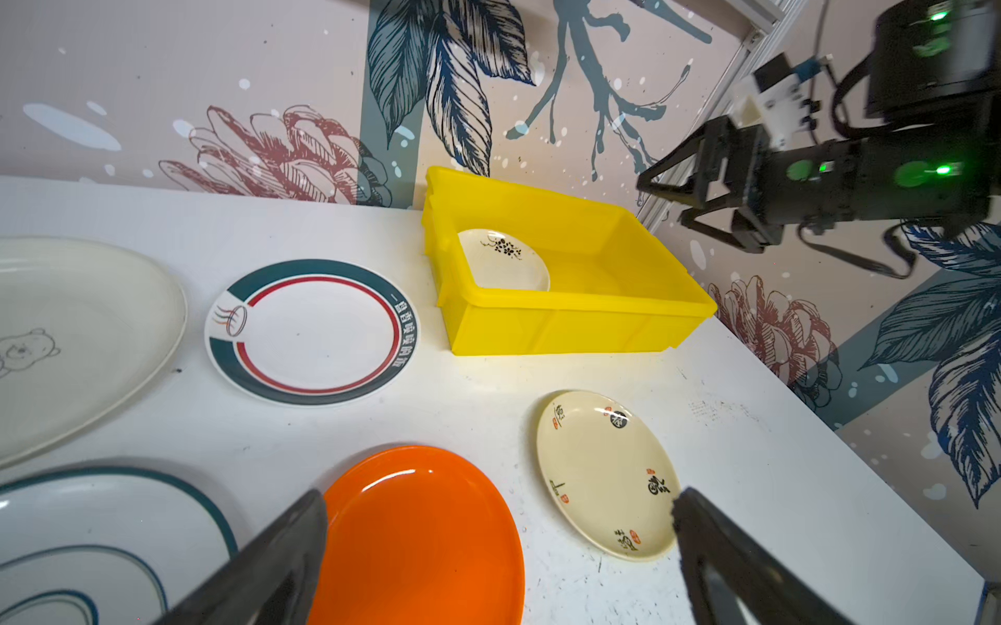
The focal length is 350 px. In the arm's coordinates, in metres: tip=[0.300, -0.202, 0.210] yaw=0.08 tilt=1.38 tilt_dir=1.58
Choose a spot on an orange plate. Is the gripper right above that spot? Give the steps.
Orange plate: pixel (423, 535)
Spot straight below the gripper: below the picture
Error right in the picture ≈ 0.010 m
Error up in the picture ≈ 0.063 m
Picture right, in the arm's axes = (cos(yaw), sin(yaw)) = (cos(0.08), sin(0.08)) = (0.997, 0.080)
Picture up, in the arm's axes = (-sin(yaw), cos(yaw)) = (-0.080, 0.997)
Move = error right × picture right + error up × picture up = 0.010 × (0.997, 0.080) + 0.063 × (-0.080, 0.997) = (0.005, 0.064) m
New position = tip + move = (0.300, -0.202) + (0.005, 0.064) = (0.305, -0.138) m
Length of the move = √(0.005² + 0.064²) = 0.064 m
Lined up (within 0.02 m)? 0.064 ≥ 0.02, so no
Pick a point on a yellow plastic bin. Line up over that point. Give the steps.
Yellow plastic bin: pixel (569, 311)
Spot straight below the gripper: below the picture
Error right in the picture ≈ 0.125 m
Error up in the picture ≈ 0.255 m
Picture right, in the arm's axes = (cos(yaw), sin(yaw)) = (cos(0.08), sin(0.08)) = (0.997, 0.080)
Picture up, in the arm's axes = (-sin(yaw), cos(yaw)) = (-0.080, 0.997)
Move = error right × picture right + error up × picture up = 0.125 × (0.997, 0.080) + 0.255 × (-0.080, 0.997) = (0.104, 0.264) m
New position = tip + move = (0.300, -0.202) + (0.104, 0.264) = (0.404, 0.062) m
Length of the move = √(0.104² + 0.264²) = 0.284 m
Lined up to begin with (within 0.02 m)? 0.284 ≥ 0.02, so no
